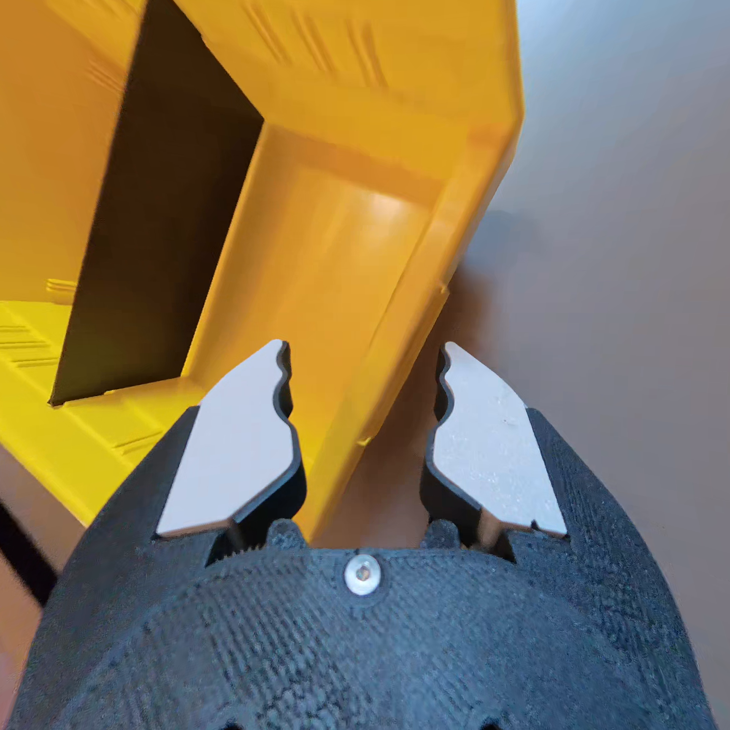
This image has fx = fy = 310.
Which one is more distant from the lens: the smooth pale grey-brown bench @ (612, 276) or the yellow moulded plastic storage bin @ (355, 221)? Answer: the yellow moulded plastic storage bin
Report the depth value at the surface at (246, 640). Answer: 4.3 cm
Please tell me the depth of the surface at (58, 4) as seen from the camera. Answer: 17.2 cm
How much is the distance from the yellow moulded plastic storage bin @ (355, 221) to the smooth pale grey-brown bench @ (612, 276)? Answer: 13.1 cm
Which is the far one, the surface at (111, 197) or the surface at (553, 451)? Answer: the surface at (111, 197)
The surface at (221, 527) vs the surface at (613, 204), which is nearer the lens? Answer: the surface at (221, 527)
The surface at (272, 96) closer than 9 cm to the lens? Write 1 for yes and 0 for no. Answer: 0
